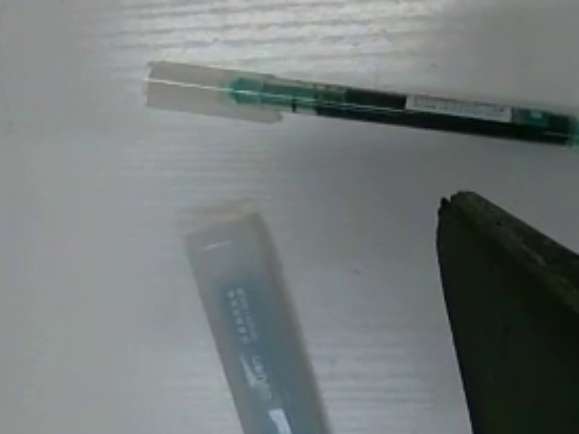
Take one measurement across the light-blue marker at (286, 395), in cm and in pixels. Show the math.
Real span ≈ 2.6 cm
Opposite edges: (238, 410), (314, 387)
Span in pixels = √((314 − 238)² + (410 − 387)²) = 79 px
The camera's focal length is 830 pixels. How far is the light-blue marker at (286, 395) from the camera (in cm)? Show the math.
Depth = focal length × real span ÷ span in pixels = 830 × 2.6 ÷ 79 = 27.3 cm
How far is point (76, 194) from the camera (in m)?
0.283
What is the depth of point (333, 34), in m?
0.254
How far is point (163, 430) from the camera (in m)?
0.282
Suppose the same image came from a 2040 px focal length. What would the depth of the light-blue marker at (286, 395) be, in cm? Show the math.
Depth = focal length × real span ÷ span in pixels = 2040 × 2.6 ÷ 79 = 67.1 cm
